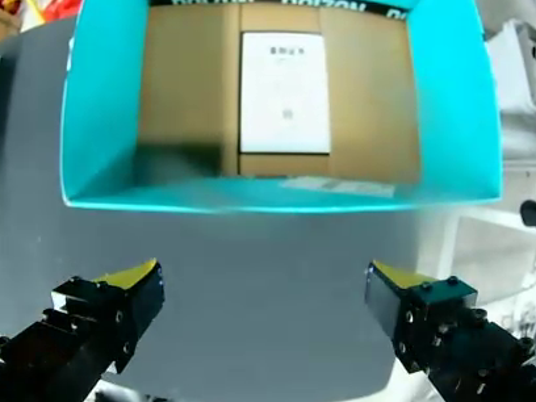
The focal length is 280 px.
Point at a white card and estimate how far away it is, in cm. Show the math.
Pixel: (283, 93)
Edge pixels: (240, 92), (327, 93)
Apparent size = √((327 − 240)² + (93 − 92)²) = 87 px
Physical size ≈ 11.1 cm
Distance = focal length × physical size ÷ apparent size = 280 × 11.1 ÷ 87 = 35.7 cm
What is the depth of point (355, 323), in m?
0.352
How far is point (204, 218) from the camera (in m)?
0.348
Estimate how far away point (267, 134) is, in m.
0.346
